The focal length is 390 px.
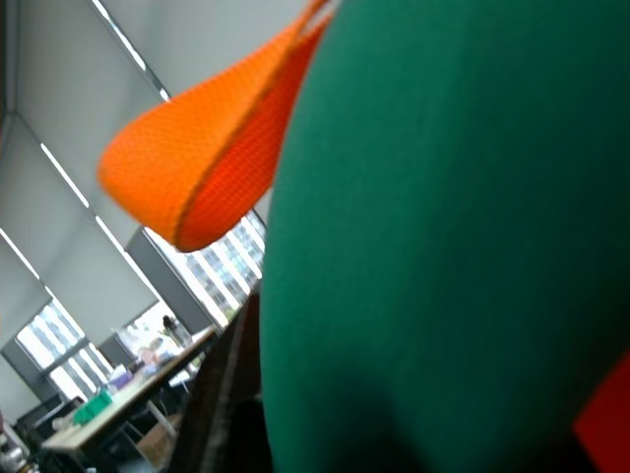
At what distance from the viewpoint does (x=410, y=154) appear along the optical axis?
0.050 metres

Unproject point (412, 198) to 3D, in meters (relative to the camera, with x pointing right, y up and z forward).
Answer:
(0.013, 0.005, 0.051)

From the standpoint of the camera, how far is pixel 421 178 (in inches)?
1.96

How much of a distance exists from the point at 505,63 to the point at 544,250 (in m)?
0.024

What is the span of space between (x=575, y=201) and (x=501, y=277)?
0.013m

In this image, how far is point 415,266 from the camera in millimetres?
52

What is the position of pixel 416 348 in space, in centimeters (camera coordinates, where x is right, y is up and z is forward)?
(1.5, -1.6, 5.5)

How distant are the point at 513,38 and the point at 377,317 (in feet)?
0.128

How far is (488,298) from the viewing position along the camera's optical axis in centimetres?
5.2

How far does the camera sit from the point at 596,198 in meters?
0.047

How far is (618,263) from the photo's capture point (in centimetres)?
4.9

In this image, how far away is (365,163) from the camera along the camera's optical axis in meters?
0.053

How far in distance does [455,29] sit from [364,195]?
2.4 centimetres

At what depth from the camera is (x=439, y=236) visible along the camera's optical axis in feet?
0.166

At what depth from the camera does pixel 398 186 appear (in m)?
0.051

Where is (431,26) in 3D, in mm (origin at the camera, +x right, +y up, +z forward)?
(16, 27, 49)
